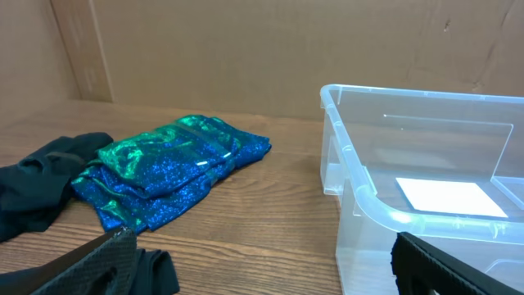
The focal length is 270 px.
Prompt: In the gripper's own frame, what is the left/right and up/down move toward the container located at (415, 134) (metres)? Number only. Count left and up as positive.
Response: -0.231, -0.086

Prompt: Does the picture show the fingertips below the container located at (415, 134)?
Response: yes

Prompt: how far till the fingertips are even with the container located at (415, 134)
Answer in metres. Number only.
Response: 0.300

